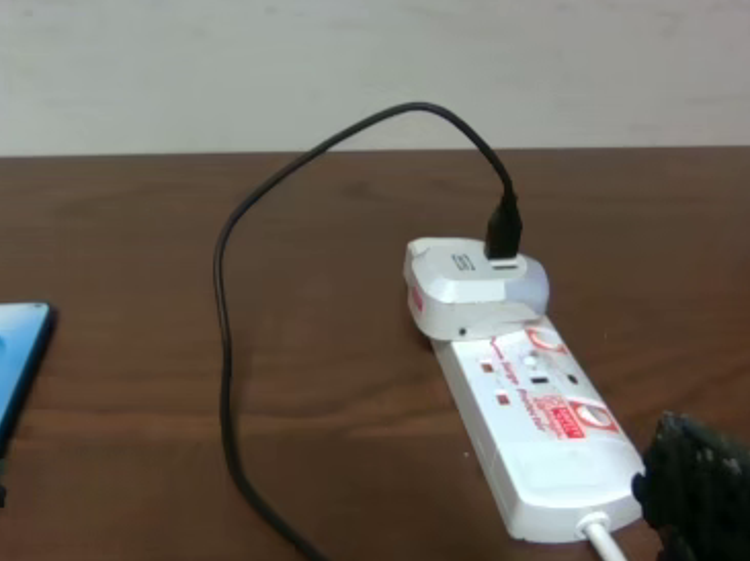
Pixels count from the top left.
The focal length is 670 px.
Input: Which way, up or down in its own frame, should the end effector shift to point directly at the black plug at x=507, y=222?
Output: Down.
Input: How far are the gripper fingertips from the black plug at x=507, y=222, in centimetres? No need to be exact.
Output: Approximately 28 centimetres.
